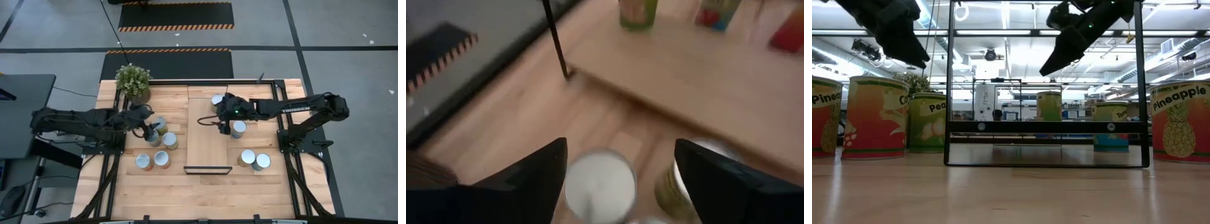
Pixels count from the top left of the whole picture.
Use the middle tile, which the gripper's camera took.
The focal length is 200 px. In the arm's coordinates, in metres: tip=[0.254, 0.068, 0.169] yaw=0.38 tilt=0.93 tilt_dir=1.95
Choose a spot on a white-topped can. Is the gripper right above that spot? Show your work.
White-topped can: at (597, 190)
Where the gripper would land: (618, 186)
Error right in the picture ≈ -0.019 m
Error up in the picture ≈ -0.003 m
Picture right, in the arm's axes = (cos(yaw), sin(yaw)) = (cos(0.38), sin(0.38)) = (0.929, 0.371)
Picture up, in the arm's axes = (-sin(yaw), cos(yaw)) = (-0.371, 0.929)
Move = error right × picture right + error up × picture up = -0.019 × (0.929, 0.371) + (-0.003) × (-0.371, 0.929) = (-0.017, -0.010) m
New position = tip + move = (0.254, 0.068) + (-0.017, -0.010) = (0.237, 0.058) m
Length of the move = √((-0.017)² + (-0.010)²) = 0.01972 m
Lined up (within 0.02 m)? 0.01972 < 0.02, so yes
